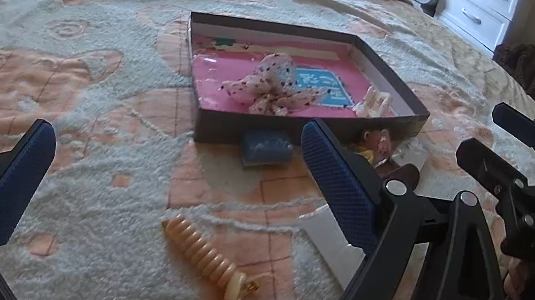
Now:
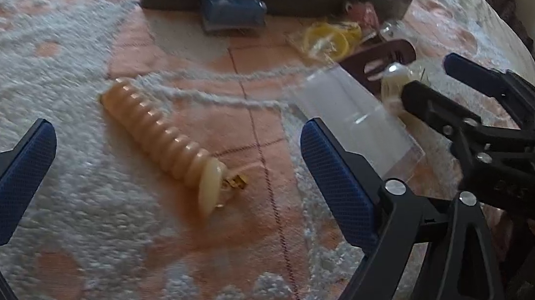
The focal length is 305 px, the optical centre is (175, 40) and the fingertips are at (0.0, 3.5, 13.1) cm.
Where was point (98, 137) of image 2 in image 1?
[160, 252]
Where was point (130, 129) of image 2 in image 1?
[184, 249]
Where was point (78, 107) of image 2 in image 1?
[147, 230]
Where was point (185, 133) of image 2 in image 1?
[221, 252]
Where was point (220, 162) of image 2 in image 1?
[242, 273]
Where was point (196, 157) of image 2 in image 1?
[227, 269]
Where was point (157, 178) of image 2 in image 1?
[199, 280]
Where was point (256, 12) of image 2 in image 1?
[285, 153]
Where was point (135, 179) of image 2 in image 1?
[184, 280]
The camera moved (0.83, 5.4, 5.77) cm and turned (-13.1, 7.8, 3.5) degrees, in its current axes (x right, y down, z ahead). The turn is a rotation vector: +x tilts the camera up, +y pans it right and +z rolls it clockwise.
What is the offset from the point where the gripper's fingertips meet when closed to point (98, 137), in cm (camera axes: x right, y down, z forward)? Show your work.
In image 1: (160, 252)
Lens distortion: too large to triangulate
Estimated depth: about 12.7 cm
Right of the camera: about -3.4 cm
Down from the camera: about 4.3 cm
Offset = (right, down, depth) - fingertips = (-3.4, 4.3, 12.7) - (0.0, 3.5, 13.1) = (-3.4, 0.8, -0.4) cm
Would the fingertips close on that exact spot? maybe
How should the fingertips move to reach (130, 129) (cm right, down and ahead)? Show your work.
In image 1: (184, 249)
Lens distortion: too large to triangulate
Estimated depth: about 12.7 cm
Right of the camera: about -2.0 cm
Down from the camera: about 3.9 cm
Offset = (right, down, depth) - fingertips = (-2.0, 3.9, 12.7) - (0.0, 3.5, 13.1) = (-2.0, 0.4, -0.4) cm
Would the fingertips close on that exact spot? yes
